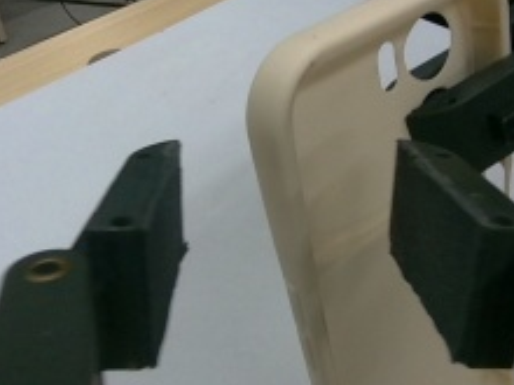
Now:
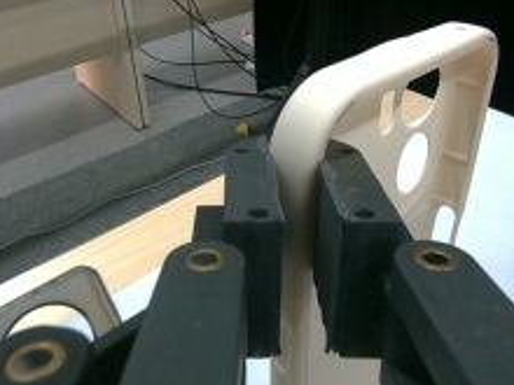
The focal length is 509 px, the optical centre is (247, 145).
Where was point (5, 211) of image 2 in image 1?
out of view
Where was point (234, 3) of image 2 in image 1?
out of view
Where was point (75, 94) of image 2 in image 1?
out of view
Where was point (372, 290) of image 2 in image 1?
on the gripper
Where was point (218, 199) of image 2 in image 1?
out of view
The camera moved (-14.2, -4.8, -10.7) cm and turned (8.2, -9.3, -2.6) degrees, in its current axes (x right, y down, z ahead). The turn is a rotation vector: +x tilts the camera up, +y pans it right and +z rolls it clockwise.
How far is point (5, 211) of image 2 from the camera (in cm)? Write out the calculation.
Match in image 1: out of view, so can't triangulate
Depth ≈ 160.6 cm
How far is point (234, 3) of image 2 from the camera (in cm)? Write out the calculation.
Match in image 1: out of view, so can't triangulate
Depth ≈ 192.7 cm
